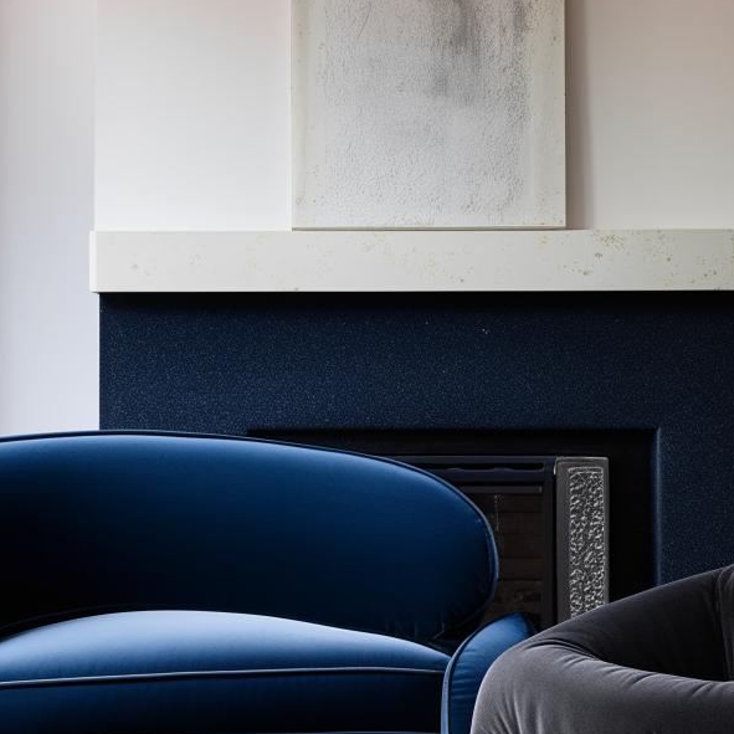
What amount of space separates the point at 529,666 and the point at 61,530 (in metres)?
1.21

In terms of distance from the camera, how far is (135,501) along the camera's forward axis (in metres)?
2.68

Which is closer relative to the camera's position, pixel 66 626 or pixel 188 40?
pixel 66 626

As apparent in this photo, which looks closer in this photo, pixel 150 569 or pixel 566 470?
pixel 150 569

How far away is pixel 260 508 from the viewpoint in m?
2.69

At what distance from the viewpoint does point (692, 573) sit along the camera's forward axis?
3129mm

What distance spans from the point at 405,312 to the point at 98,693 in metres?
1.31

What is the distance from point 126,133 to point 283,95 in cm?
38

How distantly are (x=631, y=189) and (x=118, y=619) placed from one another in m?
1.56

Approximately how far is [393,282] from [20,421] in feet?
3.47

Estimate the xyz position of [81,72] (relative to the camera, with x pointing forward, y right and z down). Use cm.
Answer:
(349, -72, -75)

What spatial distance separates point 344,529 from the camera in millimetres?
2660

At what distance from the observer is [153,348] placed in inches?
127

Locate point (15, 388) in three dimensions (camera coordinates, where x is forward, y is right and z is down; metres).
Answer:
(3.48, -0.89, 0.06)

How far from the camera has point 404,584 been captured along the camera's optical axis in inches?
103

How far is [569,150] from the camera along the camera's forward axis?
126 inches

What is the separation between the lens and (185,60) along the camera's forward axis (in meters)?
3.25

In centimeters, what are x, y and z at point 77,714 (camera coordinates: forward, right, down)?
(219, -47, 57)

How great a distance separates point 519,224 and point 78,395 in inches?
47.6

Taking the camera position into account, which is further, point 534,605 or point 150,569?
point 534,605

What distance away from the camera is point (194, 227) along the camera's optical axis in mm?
3228
